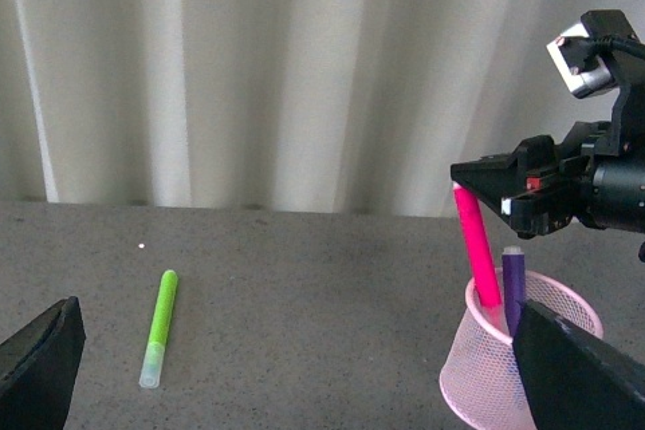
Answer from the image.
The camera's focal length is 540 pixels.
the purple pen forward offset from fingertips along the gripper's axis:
25 cm
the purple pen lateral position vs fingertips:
Right 19 cm
